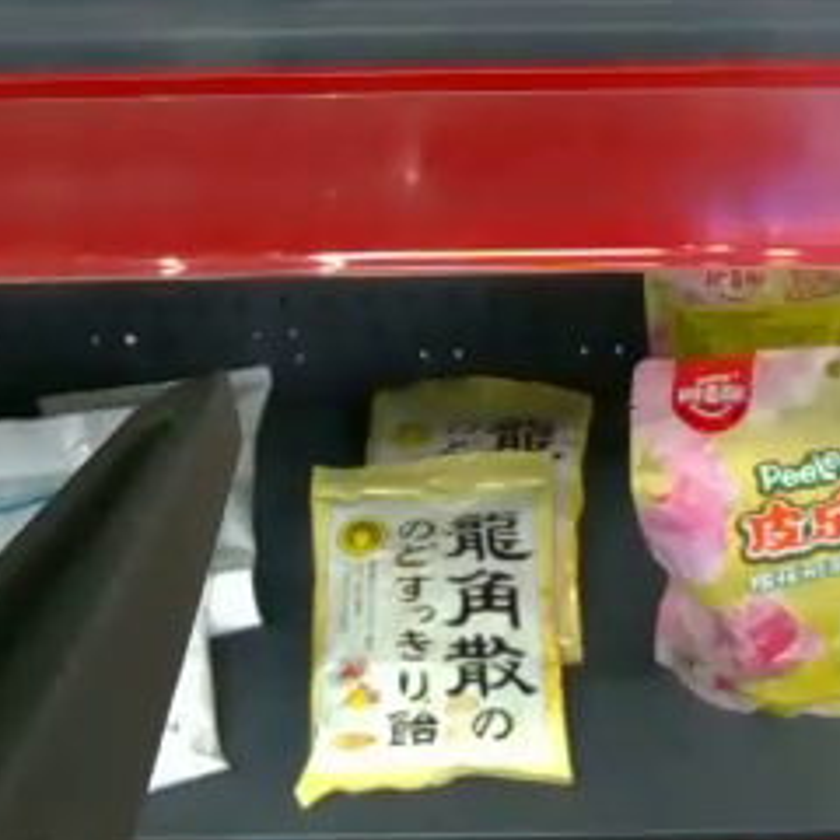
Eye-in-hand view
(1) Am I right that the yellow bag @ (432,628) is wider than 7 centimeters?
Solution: yes
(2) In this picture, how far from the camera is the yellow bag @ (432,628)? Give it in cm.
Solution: Roughly 58.0 centimeters from the viewpoint.
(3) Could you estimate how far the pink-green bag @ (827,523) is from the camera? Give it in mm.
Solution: The camera is 495 millimeters from the pink-green bag @ (827,523).
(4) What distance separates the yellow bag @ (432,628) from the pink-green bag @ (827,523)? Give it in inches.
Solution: 8.2 inches or so.
